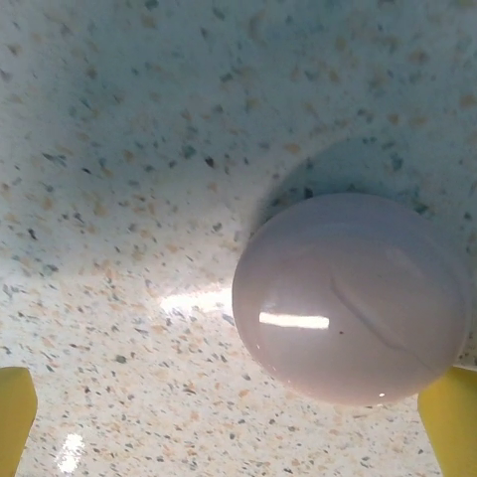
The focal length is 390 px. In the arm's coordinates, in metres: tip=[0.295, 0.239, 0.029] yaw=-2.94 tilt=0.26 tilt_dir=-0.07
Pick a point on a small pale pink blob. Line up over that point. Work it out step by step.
Small pale pink blob: at (352, 295)
Spot straight below the gripper: (242, 338)
Error right in the image ≈ 0.026 m
Error up in the image ≈ 0.028 m
Image right, in the arm's axes = (cos(yaw), sin(yaw)) = (cos(-2.94), sin(-2.94)) = (-0.980, -0.200)
Image up, in the arm's axes = (-sin(yaw), cos(yaw)) = (0.200, -0.980)
Move = error right × image right + error up × image up = 0.026 × (-0.980, -0.200) + 0.028 × (0.200, -0.980) = (-0.020, -0.033) m
Target = tip + move = (0.295, 0.239) + (-0.020, -0.033) = (0.275, 0.206) m
Distance to move = √((-0.020)² + (-0.033)²) = 0.039 m
Lined up before moving (within 0.02 m)? 0.039 ≥ 0.02, so no
